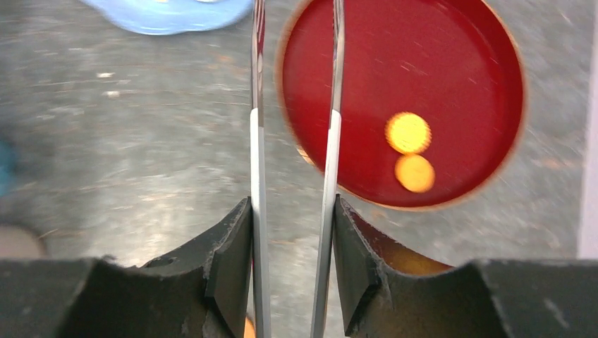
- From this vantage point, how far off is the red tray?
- 0.38 meters
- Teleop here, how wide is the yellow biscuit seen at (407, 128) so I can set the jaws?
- 0.05 meters
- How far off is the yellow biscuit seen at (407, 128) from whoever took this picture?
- 0.36 meters
